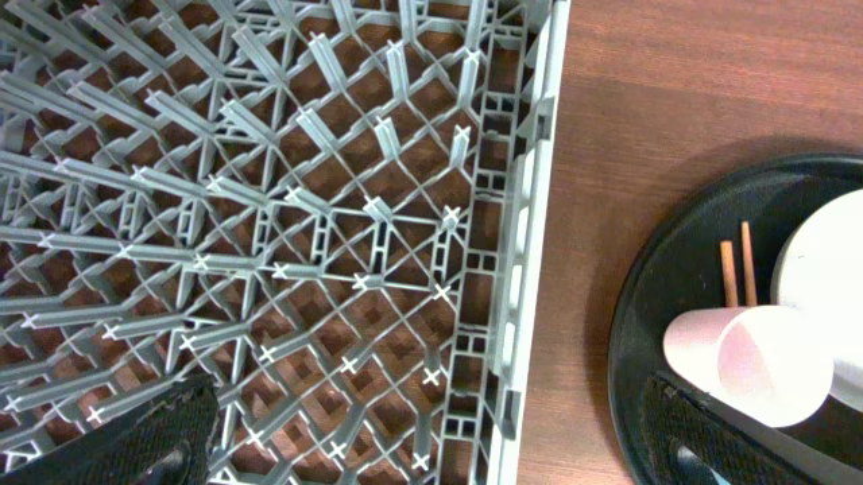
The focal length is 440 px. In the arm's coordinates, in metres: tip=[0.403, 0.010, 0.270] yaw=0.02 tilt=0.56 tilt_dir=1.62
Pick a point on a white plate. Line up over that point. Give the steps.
White plate: at (819, 263)
Where the gripper would land: (435, 317)
Offset right in the image ≈ 0.324 m
Offset up in the image ≈ 0.049 m
Image right, in the arm's axes = (cos(yaw), sin(yaw)) = (cos(0.02), sin(0.02)) = (1.000, 0.020)
Image up, in the arm's axes = (-sin(yaw), cos(yaw)) = (-0.020, 1.000)
Move = offset right × image right + offset up × image up = 0.324 × (1.000, 0.020) + 0.049 × (-0.020, 1.000) = (0.323, 0.055) m
Target = tip + move = (0.403, 0.010) + (0.323, 0.055) = (0.726, 0.065) m
Distance to move = √(0.323² + 0.055²) = 0.328 m
Lined up already (within 0.02 m)? 0.328 ≥ 0.02, so no
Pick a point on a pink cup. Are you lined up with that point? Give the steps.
Pink cup: at (750, 354)
Where the gripper would land: (435, 317)
Offset right in the image ≈ 0.206 m
Offset up in the image ≈ -0.017 m
Image right, in the arm's axes = (cos(yaw), sin(yaw)) = (cos(0.02), sin(0.02)) = (1.000, 0.020)
Image up, in the arm's axes = (-sin(yaw), cos(yaw)) = (-0.020, 1.000)
Move = offset right × image right + offset up × image up = 0.206 × (1.000, 0.020) + (-0.017) × (-0.020, 1.000) = (0.206, -0.013) m
Target = tip + move = (0.403, 0.010) + (0.206, -0.013) = (0.609, -0.003) m
Distance to move = √(0.206² + (-0.013)²) = 0.206 m
Lined up (within 0.02 m)? 0.206 ≥ 0.02, so no
